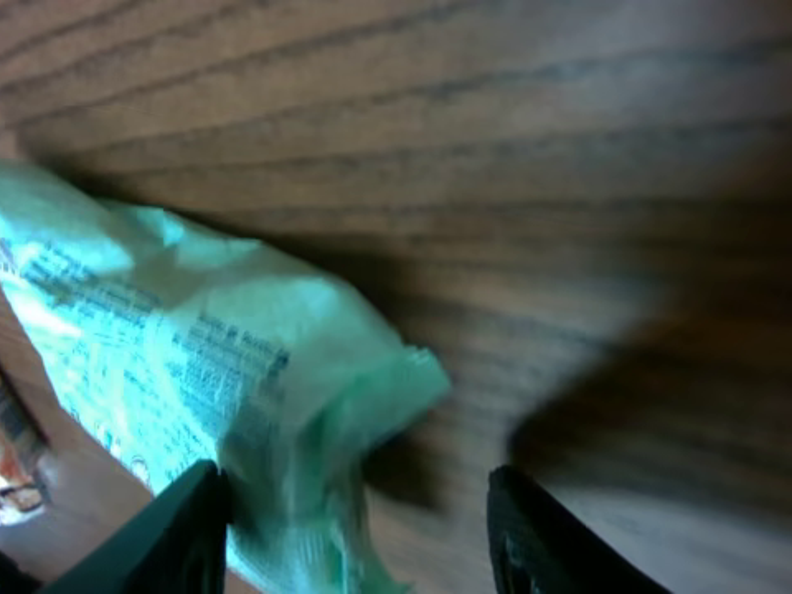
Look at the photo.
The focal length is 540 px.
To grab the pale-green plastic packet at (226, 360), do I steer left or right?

It's left for the pale-green plastic packet at (226, 360).

